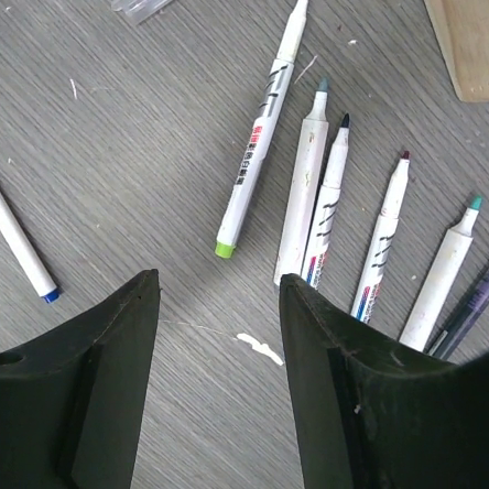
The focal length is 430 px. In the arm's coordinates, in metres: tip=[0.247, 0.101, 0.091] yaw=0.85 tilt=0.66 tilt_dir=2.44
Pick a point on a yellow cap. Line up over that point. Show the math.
Yellow cap: at (224, 251)
Going straight down, the gripper lands at: (222, 235)
Error right in the picture ≈ 0.001 m
Error up in the picture ≈ -0.009 m
Picture right, in the arm's axes = (cos(yaw), sin(yaw)) = (cos(0.85), sin(0.85)) = (0.660, 0.751)
Picture up, in the arm's axes = (-sin(yaw), cos(yaw)) = (-0.751, 0.660)
Move = error right · picture right + error up · picture up = 0.001 · (0.660, 0.751) + (-0.009) · (-0.751, 0.660) = (0.007, -0.005) m
Target = tip + move = (0.247, 0.101) + (0.007, -0.005) = (0.254, 0.096) m
Distance to move = √(0.007² + (-0.005)²) = 0.009 m
Lined up before moving (within 0.02 m)? 0.009 < 0.02, so yes
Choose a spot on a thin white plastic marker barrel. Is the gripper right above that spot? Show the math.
Thin white plastic marker barrel: at (456, 243)
Going straight down, the gripper lands at: (222, 235)
Error right in the picture ≈ 0.118 m
Error up in the picture ≈ -0.004 m
Picture right, in the arm's axes = (cos(yaw), sin(yaw)) = (cos(0.85), sin(0.85)) = (0.660, 0.751)
Picture up, in the arm's axes = (-sin(yaw), cos(yaw)) = (-0.751, 0.660)
Move = error right · picture right + error up · picture up = 0.118 · (0.660, 0.751) + (-0.004) · (-0.751, 0.660) = (0.081, 0.086) m
Target = tip + move = (0.247, 0.101) + (0.081, 0.086) = (0.328, 0.187) m
Distance to move = √(0.081² + 0.086²) = 0.118 m
Lined up (within 0.02 m)? 0.118 ≥ 0.02, so no
